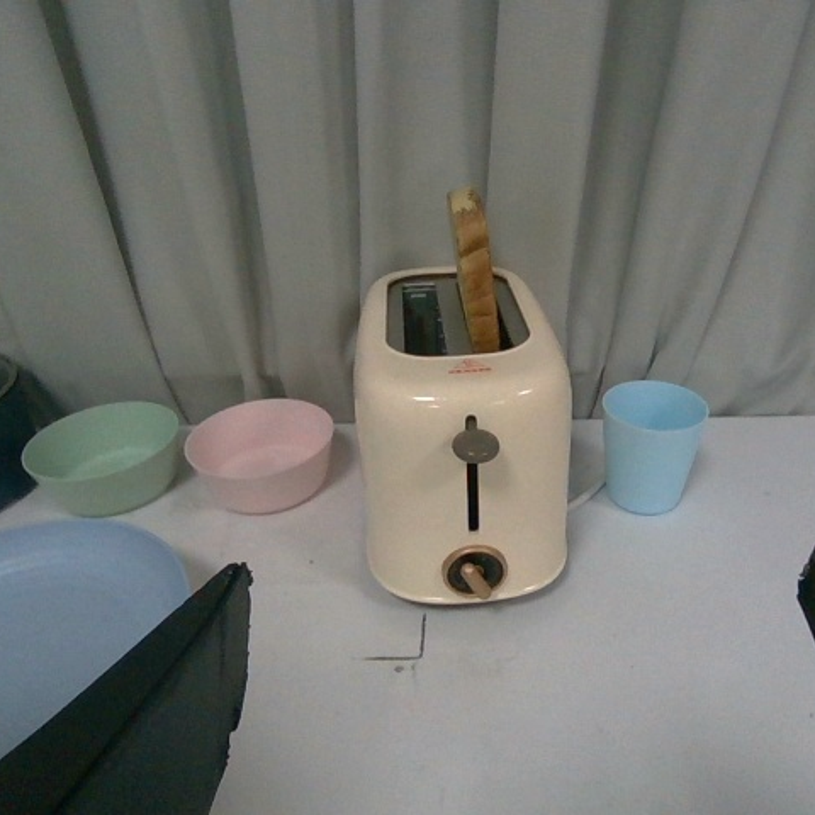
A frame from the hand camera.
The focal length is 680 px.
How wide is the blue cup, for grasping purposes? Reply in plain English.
It measures about 2.6 in.
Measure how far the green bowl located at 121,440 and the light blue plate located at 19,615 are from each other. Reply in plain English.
Close to 7.8 in.
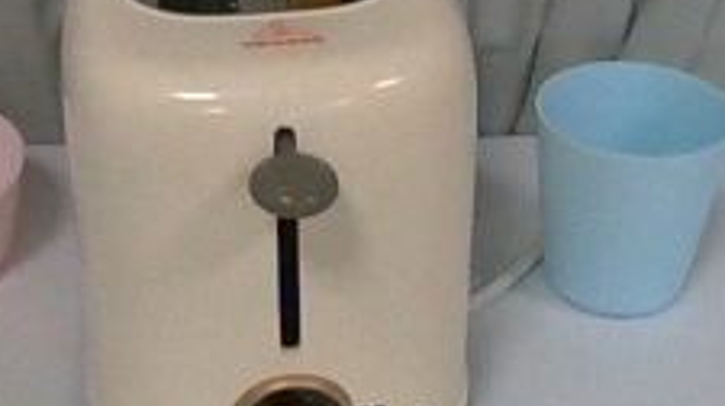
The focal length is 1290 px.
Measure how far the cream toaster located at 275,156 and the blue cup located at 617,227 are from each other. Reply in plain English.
Close to 7.5 in.
